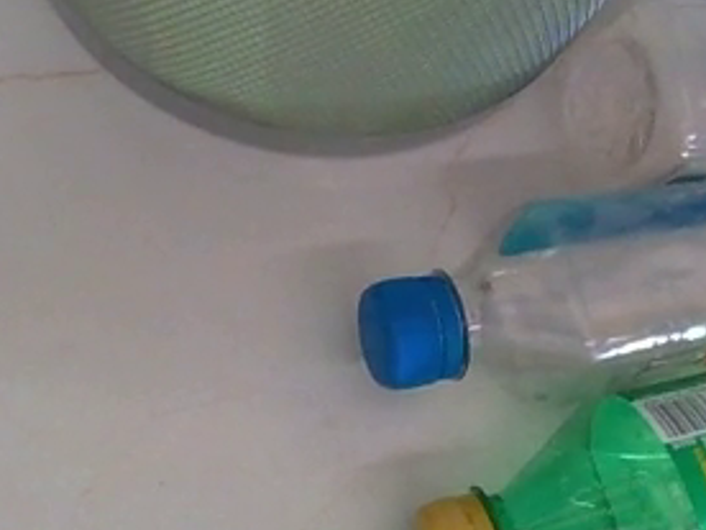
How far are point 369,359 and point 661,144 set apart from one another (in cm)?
11.1

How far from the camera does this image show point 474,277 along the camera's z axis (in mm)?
286

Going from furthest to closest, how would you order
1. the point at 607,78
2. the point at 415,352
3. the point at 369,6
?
the point at 607,78 → the point at 415,352 → the point at 369,6

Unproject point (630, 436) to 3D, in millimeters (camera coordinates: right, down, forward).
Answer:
(71, 43, 270)

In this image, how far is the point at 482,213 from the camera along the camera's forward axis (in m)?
0.337

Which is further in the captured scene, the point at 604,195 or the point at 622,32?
the point at 622,32

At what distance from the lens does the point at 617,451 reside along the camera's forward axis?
269mm

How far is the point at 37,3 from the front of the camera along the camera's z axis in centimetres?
32.5

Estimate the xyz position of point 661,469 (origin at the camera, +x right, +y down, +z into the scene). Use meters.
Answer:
(0.077, 0.051, 0.265)

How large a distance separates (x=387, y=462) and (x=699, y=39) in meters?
0.160

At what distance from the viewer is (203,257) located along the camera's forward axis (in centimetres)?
31.0

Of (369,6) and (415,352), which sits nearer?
(369,6)

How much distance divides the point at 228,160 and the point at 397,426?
0.320 ft

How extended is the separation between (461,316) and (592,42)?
12.3 cm

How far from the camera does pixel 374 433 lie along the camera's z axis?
11.99 inches

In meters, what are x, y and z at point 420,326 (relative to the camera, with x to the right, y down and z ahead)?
(0.018, 0.016, 0.277)

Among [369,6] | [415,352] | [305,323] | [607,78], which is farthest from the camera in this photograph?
[607,78]

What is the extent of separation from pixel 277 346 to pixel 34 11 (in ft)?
0.451

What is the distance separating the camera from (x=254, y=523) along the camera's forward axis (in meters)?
0.288

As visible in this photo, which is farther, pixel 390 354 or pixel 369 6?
pixel 390 354

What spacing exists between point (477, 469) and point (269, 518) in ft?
0.207

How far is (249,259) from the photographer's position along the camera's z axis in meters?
0.313

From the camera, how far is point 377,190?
0.331 m
